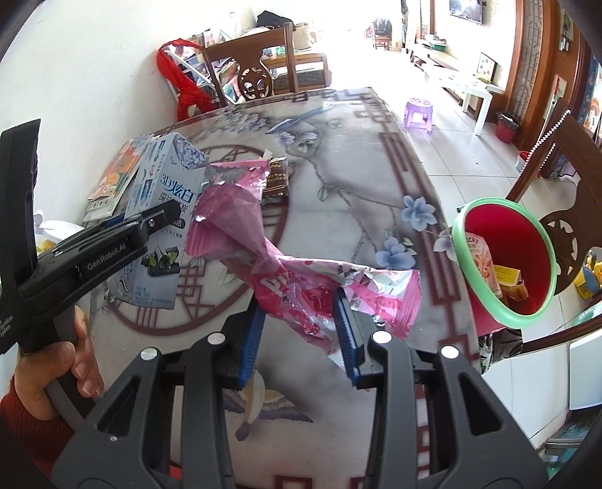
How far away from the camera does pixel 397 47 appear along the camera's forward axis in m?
3.096

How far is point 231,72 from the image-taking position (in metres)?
1.115

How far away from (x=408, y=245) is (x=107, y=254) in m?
0.311

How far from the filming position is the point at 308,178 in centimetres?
38.1

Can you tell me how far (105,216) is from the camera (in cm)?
45.3

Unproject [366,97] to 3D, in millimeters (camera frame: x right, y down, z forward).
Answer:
(181, -368, 522)

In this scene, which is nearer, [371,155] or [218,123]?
[371,155]

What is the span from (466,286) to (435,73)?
6.776 feet

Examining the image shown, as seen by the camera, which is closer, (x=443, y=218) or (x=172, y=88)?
(x=443, y=218)

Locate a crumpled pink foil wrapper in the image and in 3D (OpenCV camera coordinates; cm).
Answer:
[301,289], at (0.1, 2.6, 11.1)

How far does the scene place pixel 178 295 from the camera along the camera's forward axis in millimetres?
301

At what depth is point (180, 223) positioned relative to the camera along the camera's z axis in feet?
0.562

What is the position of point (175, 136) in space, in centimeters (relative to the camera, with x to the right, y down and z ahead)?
(-10.6, -8.6, 16.7)

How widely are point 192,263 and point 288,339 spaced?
18.7cm

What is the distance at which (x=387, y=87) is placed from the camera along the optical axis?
2115 mm

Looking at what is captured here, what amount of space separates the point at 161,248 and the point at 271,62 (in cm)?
197.0

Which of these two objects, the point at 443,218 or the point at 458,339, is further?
the point at 443,218

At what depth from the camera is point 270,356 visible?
23.9 centimetres

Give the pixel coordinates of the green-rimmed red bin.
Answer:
(504, 263)
